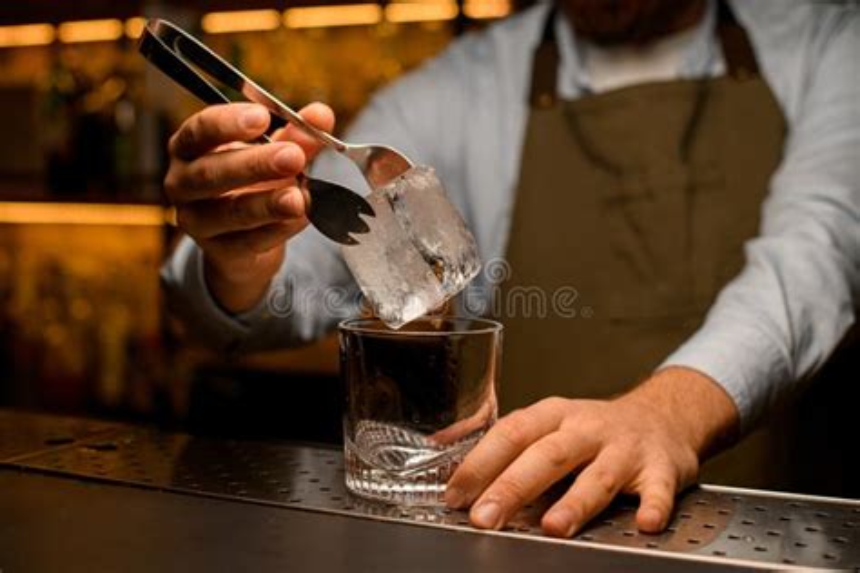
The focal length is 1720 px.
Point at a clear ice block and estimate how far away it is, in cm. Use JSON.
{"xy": [412, 249], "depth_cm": 87.2}
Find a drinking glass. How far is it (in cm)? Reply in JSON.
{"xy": [416, 403], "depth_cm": 84.6}
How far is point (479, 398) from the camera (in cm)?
86.0
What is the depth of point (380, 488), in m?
0.872
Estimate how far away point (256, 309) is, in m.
1.206
